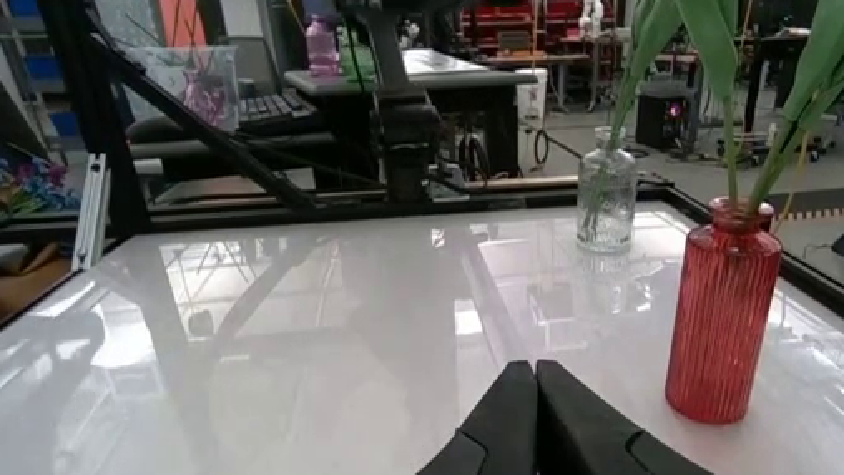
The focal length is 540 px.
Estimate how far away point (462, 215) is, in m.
0.754
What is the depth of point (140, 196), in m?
0.704
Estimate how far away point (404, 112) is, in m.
0.687
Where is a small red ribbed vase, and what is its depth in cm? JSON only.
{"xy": [731, 261], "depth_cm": 29.4}
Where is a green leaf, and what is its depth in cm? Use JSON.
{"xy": [720, 73], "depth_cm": 26.1}
